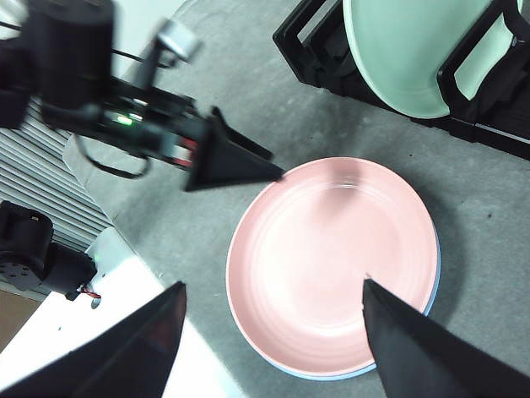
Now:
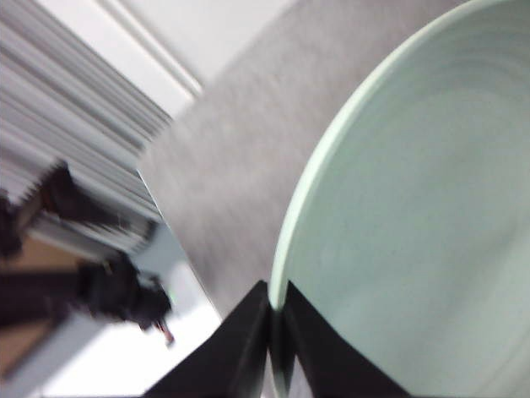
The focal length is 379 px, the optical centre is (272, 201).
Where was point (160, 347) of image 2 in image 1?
[85, 308]
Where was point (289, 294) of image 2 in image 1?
on the gripper
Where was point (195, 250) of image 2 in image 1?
[120, 211]
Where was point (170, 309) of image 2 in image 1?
[95, 273]
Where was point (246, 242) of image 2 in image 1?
[168, 189]
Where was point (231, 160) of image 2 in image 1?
hidden
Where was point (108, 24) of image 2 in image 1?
hidden
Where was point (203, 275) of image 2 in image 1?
[128, 230]
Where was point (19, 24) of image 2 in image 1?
out of view
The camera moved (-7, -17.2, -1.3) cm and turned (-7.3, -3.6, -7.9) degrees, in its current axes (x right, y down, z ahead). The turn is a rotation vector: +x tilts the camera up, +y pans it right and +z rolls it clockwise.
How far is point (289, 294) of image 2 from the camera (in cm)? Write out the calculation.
In image 1: it moves with the camera, so can't triangulate
Depth by eye ≈ 10.8 cm
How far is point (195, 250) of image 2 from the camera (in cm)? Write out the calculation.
In image 1: (120, 211)
Lens distortion: small
With the camera's turn undone = (120, 211) rotated by (7.3, 3.6, 7.9) degrees = (149, 144)
Parallax in y = 144 − 250 = -106 px
Pixels from centre = 144 − 201 = -57 px
Depth = (focal length × move down − pixels from centre × move ahead) / parallax = (379 × (-17.2) − (-57) × (-1.3)) / (-106) = (-6518.8 − 74.1) / (-106) = -6592.9 / (-106) = 62.2 cm
